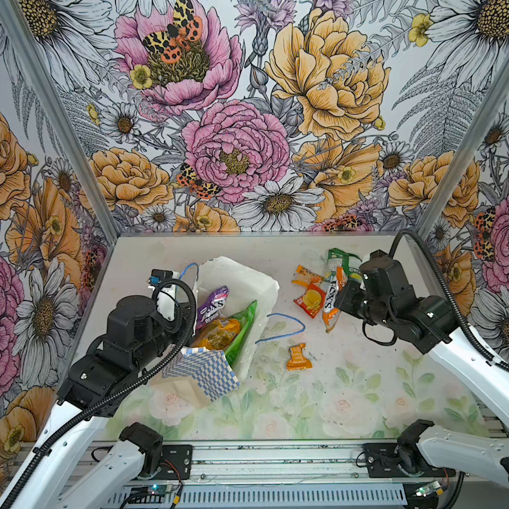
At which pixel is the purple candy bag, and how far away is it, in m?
(212, 307), 0.868 m
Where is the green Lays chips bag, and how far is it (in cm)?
(246, 317), 84.1 cm
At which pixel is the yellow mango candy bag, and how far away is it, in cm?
(222, 331), 83.9 cm
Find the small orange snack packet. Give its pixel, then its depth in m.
(297, 361), 0.905 m
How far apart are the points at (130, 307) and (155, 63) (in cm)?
66.8
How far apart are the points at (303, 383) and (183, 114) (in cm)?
82.3
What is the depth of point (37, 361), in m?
0.827
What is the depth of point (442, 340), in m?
0.466
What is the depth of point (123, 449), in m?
0.624
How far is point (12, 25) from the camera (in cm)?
72.1
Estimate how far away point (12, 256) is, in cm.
74.6
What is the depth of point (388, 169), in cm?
106.6
